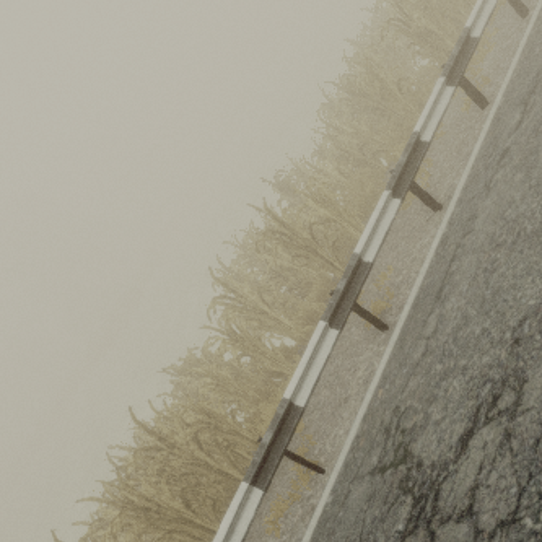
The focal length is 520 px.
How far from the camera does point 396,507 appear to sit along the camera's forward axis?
4.15 metres

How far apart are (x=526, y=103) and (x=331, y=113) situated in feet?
24.8

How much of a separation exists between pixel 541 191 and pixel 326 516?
3960 millimetres

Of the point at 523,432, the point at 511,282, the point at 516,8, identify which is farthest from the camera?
the point at 516,8

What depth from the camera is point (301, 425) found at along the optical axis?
7064 mm

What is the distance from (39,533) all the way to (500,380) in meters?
31.8

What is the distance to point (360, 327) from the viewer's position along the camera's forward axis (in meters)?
7.42

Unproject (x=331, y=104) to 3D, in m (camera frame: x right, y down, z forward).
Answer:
(1.59, -4.01, 13.92)

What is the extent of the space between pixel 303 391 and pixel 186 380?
5397 millimetres

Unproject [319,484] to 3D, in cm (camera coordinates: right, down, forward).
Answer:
(57, 252, 578)

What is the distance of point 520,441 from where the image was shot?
3423mm

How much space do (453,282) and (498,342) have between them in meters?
1.40

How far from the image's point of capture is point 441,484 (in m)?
3.83

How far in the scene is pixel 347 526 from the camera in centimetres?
459

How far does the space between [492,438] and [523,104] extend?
4.77m

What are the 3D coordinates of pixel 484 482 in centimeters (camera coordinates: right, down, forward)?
(156, 154, 347)

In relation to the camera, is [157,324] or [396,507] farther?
[157,324]

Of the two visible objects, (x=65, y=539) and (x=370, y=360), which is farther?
(x=65, y=539)

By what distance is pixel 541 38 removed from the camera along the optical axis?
24.7 feet

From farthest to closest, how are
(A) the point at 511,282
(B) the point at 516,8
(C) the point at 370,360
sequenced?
(B) the point at 516,8 > (C) the point at 370,360 > (A) the point at 511,282
